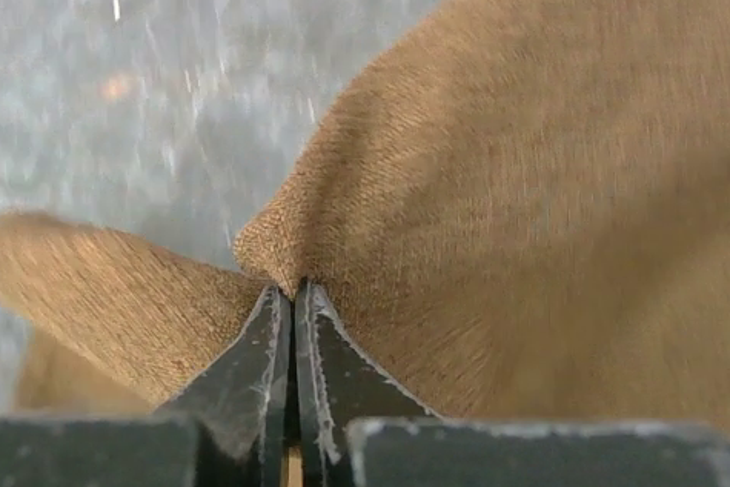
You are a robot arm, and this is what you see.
Q1. right shift needed to reach the plain tan-brown cloth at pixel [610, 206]?
A1. Yes

Q2. The plain tan-brown cloth — how far ahead of the fingertips along the approach axis? Tell me briefly.
A2. 52 millimetres forward.

